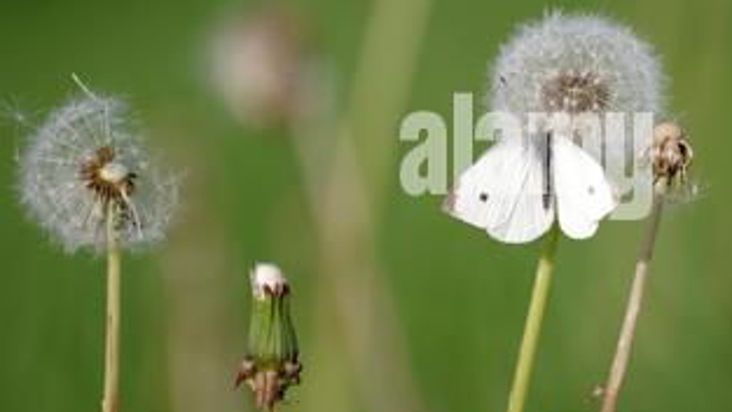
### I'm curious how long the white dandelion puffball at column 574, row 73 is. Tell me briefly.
1.8 inches or so.

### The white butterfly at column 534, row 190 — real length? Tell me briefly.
1.7 inches or so.

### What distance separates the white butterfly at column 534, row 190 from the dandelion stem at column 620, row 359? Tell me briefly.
2.0 inches

